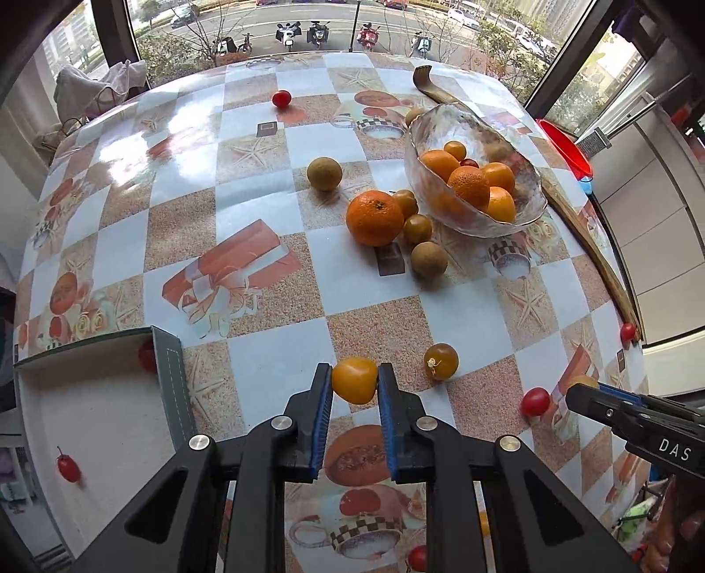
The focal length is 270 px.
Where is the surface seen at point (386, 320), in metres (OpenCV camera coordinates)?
(0.020, 0.013, 0.178)

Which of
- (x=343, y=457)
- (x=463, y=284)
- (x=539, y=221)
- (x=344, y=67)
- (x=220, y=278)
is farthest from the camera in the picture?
(x=344, y=67)

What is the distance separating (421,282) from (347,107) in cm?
20.9

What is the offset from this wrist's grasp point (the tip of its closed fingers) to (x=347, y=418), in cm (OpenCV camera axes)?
(-0.5, 3.7, 2.6)

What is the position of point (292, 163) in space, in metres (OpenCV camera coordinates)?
(-0.053, -0.117, 0.206)

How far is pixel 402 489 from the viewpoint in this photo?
0.479 ft

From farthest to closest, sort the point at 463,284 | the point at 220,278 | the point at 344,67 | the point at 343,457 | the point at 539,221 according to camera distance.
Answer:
the point at 344,67 > the point at 539,221 > the point at 463,284 > the point at 220,278 > the point at 343,457

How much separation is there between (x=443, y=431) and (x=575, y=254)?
0.939ft

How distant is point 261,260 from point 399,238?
10.1cm

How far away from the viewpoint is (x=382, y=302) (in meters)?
0.18

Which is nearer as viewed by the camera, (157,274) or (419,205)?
(157,274)

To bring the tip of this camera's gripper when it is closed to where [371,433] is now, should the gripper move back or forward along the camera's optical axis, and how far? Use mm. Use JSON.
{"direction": "forward", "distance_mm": 25}

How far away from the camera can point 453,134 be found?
0.21 m

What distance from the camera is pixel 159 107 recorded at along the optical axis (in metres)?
0.21

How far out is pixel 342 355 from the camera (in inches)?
6.60

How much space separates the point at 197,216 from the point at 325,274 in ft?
0.38

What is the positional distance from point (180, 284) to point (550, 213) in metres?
0.36

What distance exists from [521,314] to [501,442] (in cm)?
16.5

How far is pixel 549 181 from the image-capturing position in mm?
243

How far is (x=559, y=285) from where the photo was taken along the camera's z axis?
0.21m

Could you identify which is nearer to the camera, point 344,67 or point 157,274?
point 157,274

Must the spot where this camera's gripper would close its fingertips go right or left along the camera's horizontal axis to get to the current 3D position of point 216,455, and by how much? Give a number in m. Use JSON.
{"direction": "left", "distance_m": 0.040}

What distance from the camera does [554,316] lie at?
0.656ft

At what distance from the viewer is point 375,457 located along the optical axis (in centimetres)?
15.1

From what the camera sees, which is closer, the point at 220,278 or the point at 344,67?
the point at 220,278

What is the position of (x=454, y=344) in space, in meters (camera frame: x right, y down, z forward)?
(0.069, 0.030, 0.179)

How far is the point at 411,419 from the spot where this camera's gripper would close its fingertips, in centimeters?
5.4
